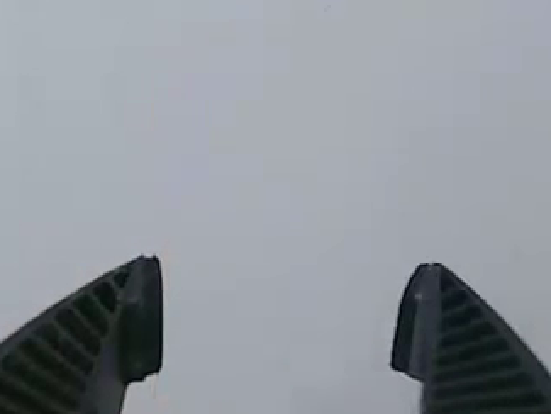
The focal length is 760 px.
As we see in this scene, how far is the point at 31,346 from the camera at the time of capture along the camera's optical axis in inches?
3.96

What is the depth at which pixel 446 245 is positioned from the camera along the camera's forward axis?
43.8 centimetres

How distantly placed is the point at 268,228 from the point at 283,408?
0.124 m

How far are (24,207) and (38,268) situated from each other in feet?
0.138

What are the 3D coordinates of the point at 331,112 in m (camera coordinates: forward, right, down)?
(0.413, 0.030, -0.051)

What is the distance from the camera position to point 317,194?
43.4cm

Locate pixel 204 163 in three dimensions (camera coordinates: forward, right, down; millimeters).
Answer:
(434, -41, -25)

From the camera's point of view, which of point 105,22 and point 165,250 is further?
point 165,250

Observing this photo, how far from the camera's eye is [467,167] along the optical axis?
0.417 m

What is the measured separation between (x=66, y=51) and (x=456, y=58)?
211mm

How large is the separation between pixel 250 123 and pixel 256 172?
0.097 feet

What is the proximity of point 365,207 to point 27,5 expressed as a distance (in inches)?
8.61

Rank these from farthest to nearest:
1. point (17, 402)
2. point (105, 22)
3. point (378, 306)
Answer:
1. point (378, 306)
2. point (105, 22)
3. point (17, 402)

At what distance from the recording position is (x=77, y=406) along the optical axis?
3.71 inches

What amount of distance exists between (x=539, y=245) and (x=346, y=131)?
0.122 meters

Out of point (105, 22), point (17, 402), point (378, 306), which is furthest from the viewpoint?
point (378, 306)

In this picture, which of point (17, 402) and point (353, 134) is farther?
point (353, 134)

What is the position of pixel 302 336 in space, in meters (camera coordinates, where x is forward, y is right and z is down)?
(0.475, 0.016, 0.078)

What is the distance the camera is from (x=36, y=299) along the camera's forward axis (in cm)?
48.8

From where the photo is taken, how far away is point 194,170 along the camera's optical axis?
1.433 ft

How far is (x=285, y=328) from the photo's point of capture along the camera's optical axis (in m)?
0.474

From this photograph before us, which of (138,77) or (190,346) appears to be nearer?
(138,77)

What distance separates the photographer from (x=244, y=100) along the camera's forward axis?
0.415 m
